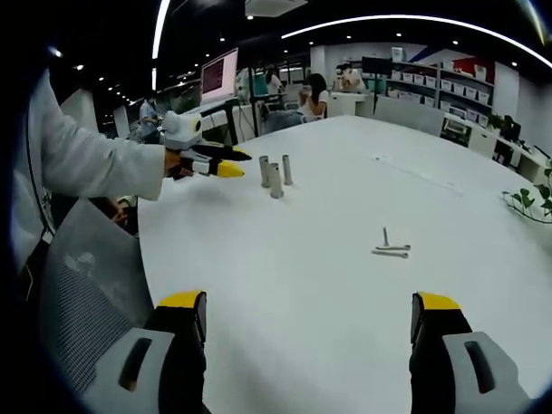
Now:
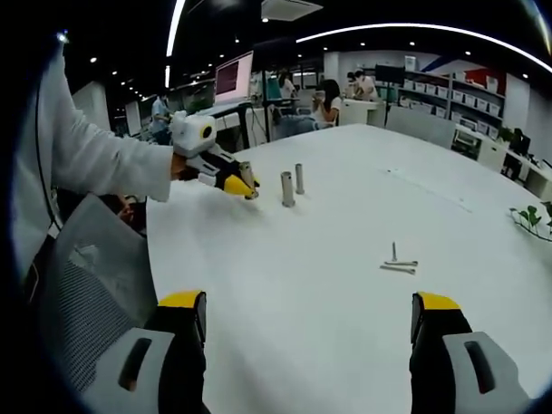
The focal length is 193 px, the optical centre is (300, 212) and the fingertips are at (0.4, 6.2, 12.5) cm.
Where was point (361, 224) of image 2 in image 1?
[350, 211]
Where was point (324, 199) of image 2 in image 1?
[313, 189]
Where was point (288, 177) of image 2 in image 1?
[276, 168]
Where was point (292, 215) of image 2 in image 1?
[282, 205]
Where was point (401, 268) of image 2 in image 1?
[393, 253]
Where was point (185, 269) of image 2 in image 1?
[179, 265]
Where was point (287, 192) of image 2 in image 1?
[276, 183]
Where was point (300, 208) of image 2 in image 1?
[289, 199]
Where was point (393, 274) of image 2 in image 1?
[385, 258]
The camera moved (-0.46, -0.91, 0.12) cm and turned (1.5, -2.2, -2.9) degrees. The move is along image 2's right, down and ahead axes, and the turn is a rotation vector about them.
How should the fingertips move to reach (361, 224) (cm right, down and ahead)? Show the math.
Match in image 1: (350, 211)
Lens distortion: small
Without the rotation = (350, 211) rotated by (-1.5, 2.2, 2.9) degrees = (358, 219)
Shift in y = 219 − 224 = -5 px, too small to triangulate
Depth by eye ≈ 31.3 cm
Right of the camera ≈ 10.3 cm
Down from the camera ≈ 2.0 cm
Offset = (right, down, depth) − fingertips = (10.3, 2.0, 31.3) − (0.4, 6.2, 12.5) = (9.9, -4.2, 18.8) cm
Would closing now pinch that exact spot? no
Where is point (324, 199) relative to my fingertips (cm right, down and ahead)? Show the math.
Match in image 1: (313, 189)
Lens distortion: small
Without the rotation = (313, 189) rotated by (-1.5, 2.2, 2.9) degrees = (321, 195)
Shift in y = 195 − 199 = -4 px, too small to triangulate
Depth by eye ≈ 37.7 cm
Right of the camera = (x − centre x) × depth ÷ focal length = (324 − 300) × 37.7 ÷ 193 = 4.7 cm
Down from the camera = (y − centre y) × depth ÷ focal length = (199 − 212) × 37.7 ÷ 193 = -2.5 cm
Offset = (right, down, depth) − fingertips = (4.7, -2.5, 37.7) − (0.4, 6.2, 12.5) = (4.3, -8.7, 25.2) cm
Would closing now pinch that exact spot? no
